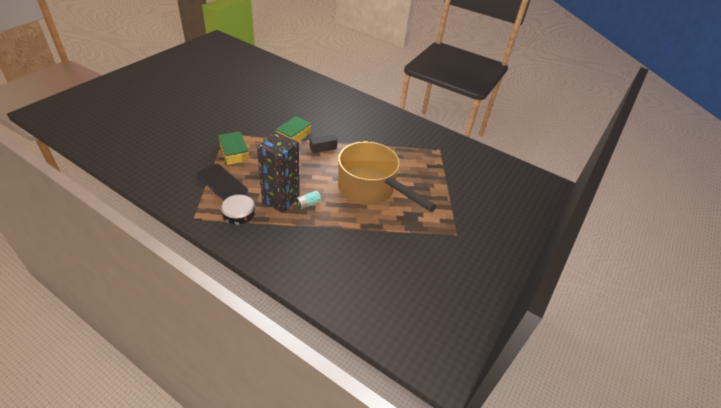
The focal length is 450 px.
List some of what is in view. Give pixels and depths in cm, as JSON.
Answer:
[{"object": "block", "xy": [323, 144], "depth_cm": 139.1}, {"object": "can", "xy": [238, 210], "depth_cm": 115.3}, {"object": "battery", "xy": [308, 200], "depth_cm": 121.1}, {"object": "sponge", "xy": [234, 148], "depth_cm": 132.6}]

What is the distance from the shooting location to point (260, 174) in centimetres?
115.6

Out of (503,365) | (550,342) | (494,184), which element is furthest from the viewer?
(550,342)

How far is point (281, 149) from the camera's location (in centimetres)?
109.3

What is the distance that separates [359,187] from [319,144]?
25.2 cm

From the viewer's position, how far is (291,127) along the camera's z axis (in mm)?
1423

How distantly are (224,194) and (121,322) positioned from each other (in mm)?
460

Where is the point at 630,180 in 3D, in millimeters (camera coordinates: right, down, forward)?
(1506, -130, 2504)

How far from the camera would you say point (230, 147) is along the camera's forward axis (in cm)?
132.7

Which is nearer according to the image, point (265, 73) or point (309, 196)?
point (309, 196)

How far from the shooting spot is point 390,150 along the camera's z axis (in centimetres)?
129.3

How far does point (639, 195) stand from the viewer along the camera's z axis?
2.414m

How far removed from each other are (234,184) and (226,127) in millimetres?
291

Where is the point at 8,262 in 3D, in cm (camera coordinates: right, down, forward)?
(-139.2, 23.1, 177.7)

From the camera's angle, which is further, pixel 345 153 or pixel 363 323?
pixel 345 153

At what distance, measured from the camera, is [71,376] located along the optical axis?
1.484 meters

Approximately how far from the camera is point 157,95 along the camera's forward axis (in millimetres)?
1558

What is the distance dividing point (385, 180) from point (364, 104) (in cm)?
52.6
